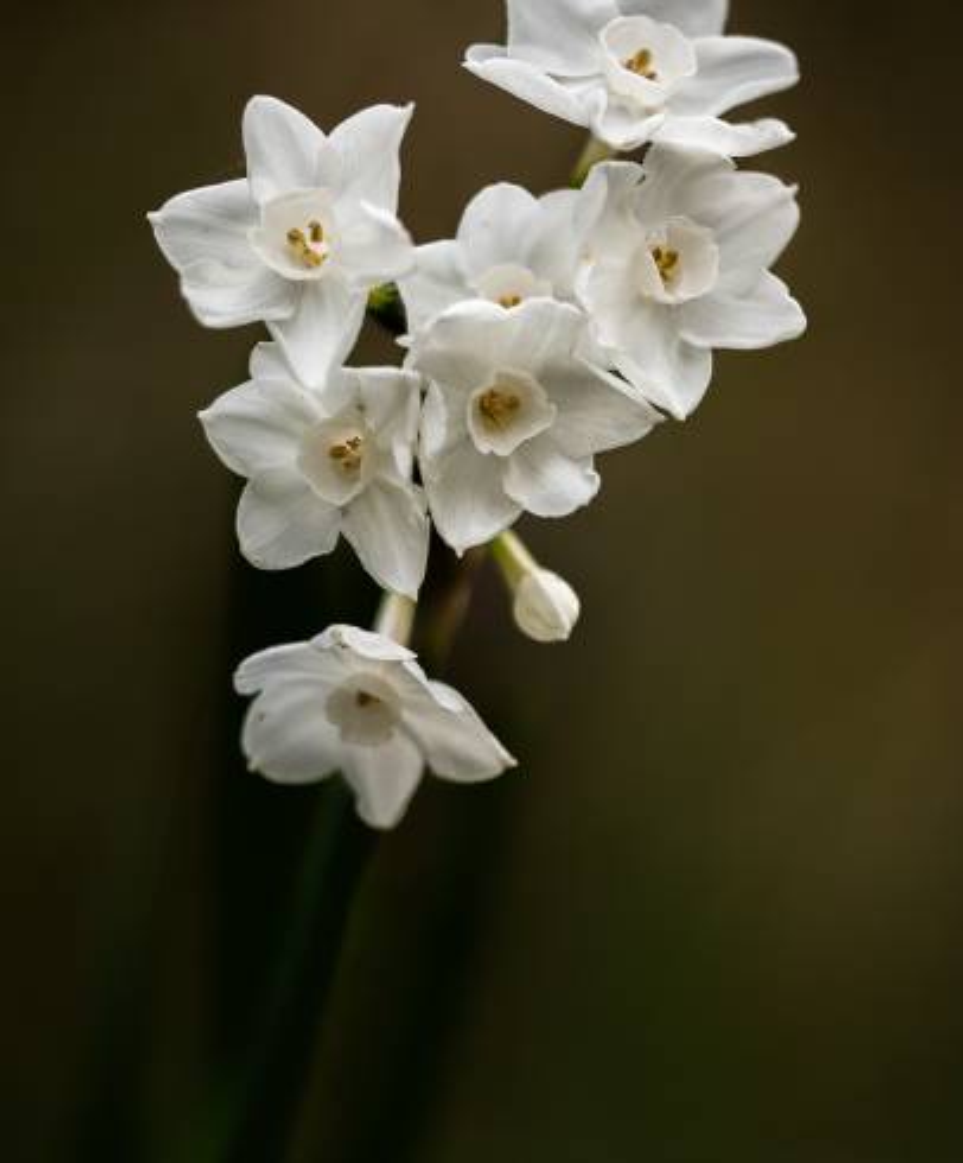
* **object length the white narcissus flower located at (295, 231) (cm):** 2.9
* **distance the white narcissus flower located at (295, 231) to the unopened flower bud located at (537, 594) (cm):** 4.9
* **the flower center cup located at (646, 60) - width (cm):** 1.0
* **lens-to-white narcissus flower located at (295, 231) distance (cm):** 22.9
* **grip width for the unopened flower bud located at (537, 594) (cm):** 0.7
